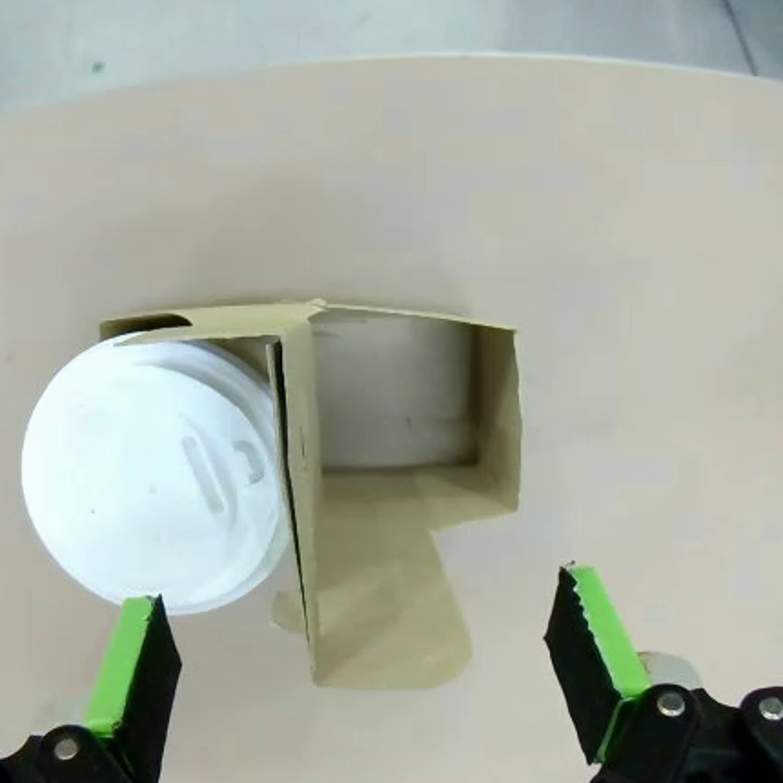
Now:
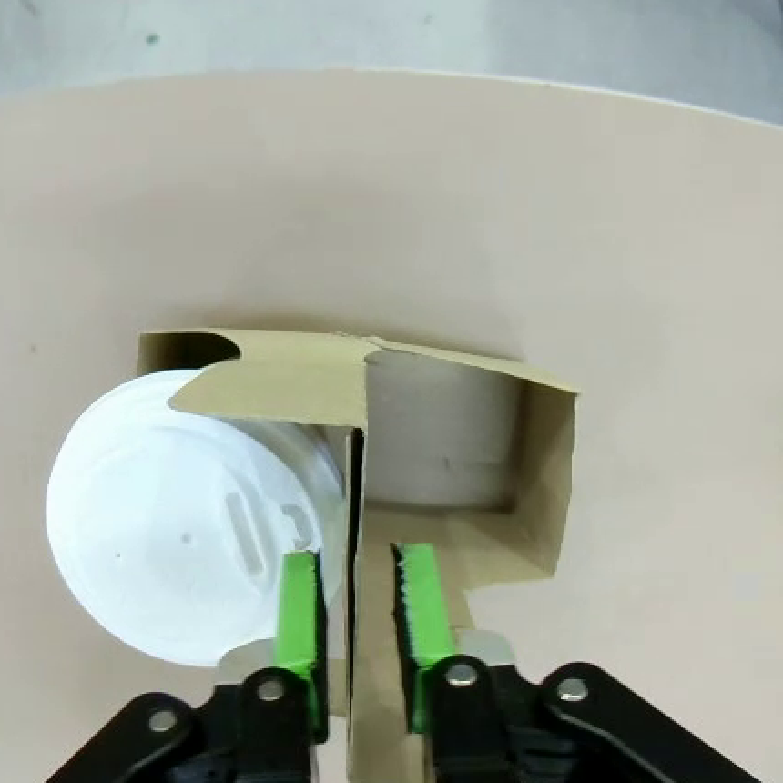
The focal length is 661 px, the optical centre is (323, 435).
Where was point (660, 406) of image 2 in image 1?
[611, 346]
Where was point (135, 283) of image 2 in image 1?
[95, 286]
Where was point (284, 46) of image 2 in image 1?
[227, 61]
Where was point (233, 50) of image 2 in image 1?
[177, 70]
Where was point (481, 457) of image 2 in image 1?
[442, 414]
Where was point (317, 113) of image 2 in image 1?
[249, 108]
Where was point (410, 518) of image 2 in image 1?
[380, 478]
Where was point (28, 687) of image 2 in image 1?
[34, 693]
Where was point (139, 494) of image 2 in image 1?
[105, 452]
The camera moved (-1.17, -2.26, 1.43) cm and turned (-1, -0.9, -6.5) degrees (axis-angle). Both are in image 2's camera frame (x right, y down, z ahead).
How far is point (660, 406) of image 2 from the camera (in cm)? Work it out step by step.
Match in image 1: (611, 346)
Lens distortion: too large to triangulate
Depth ≈ 34.3 cm
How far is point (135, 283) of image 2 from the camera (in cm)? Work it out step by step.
Match in image 1: (95, 286)
Lens distortion: too large to triangulate
Depth ≈ 34.1 cm
